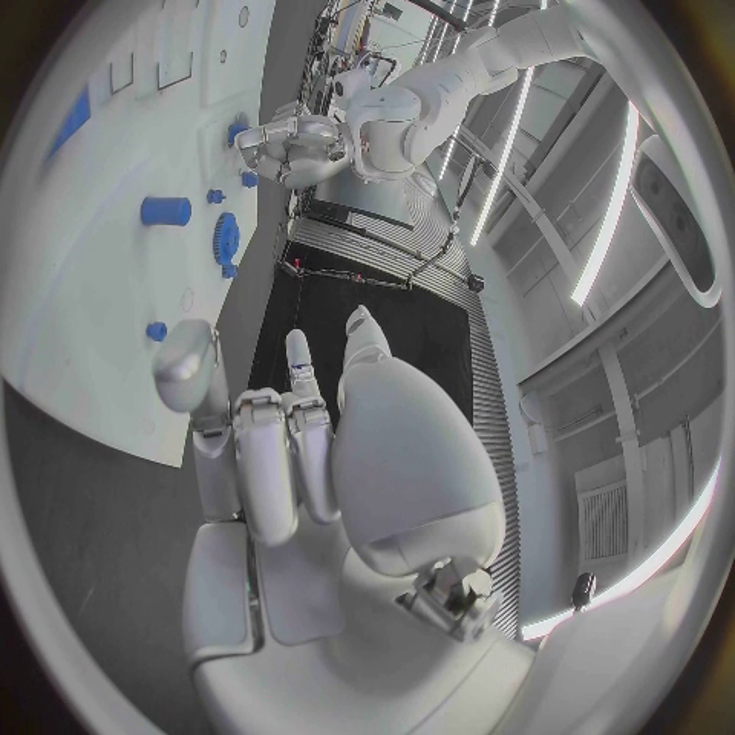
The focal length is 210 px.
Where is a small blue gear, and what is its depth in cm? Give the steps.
Location: (225, 244)
Opposite edges: (226, 213), (226, 264)
Size in pixels = 264 - 213 = 51 px
True size ≈ 5.7 cm
Depth = focal length · true size / size in pixels = 210 · 5.7 / 51 = 23.5 cm
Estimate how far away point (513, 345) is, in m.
2.047
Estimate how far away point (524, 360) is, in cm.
202.9
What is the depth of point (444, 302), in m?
1.280
